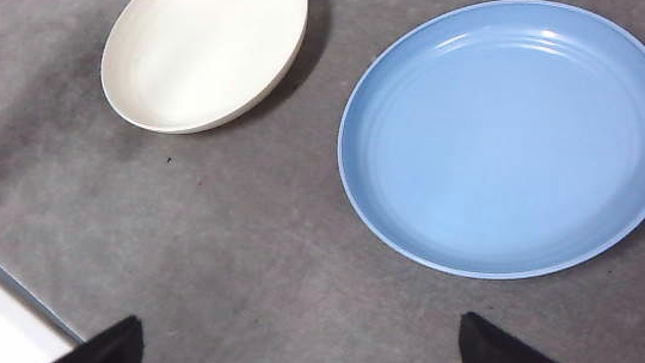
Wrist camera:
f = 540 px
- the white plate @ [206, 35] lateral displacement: 0.088 metres to the left
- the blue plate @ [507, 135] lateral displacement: 0.135 metres to the right
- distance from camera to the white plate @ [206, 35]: 0.499 metres
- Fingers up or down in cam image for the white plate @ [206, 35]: Up
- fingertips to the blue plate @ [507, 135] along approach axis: 0.242 metres
